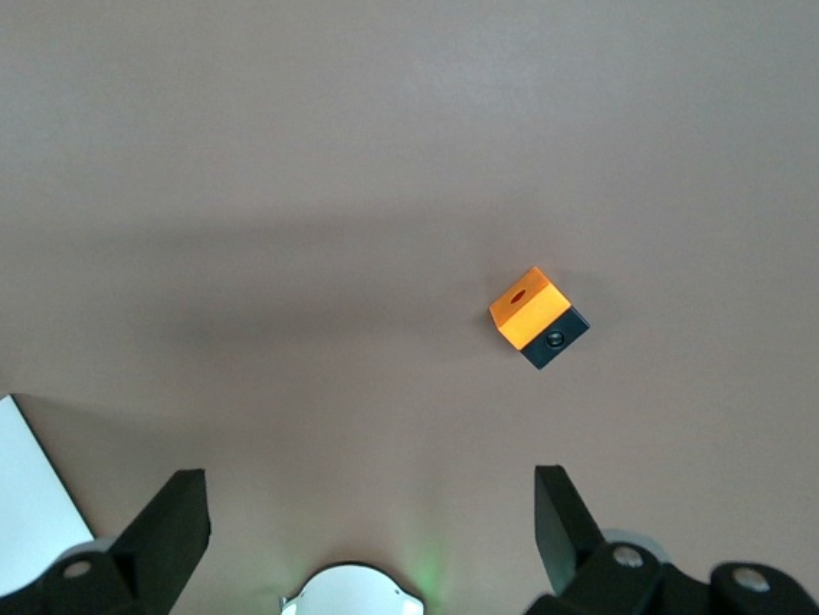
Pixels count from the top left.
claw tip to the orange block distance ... 42.3 centimeters
